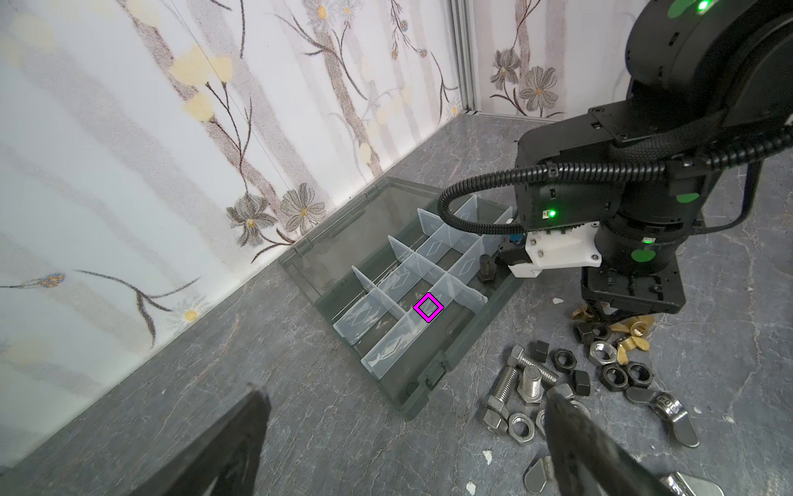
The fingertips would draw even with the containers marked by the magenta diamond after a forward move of 22.6 cm.
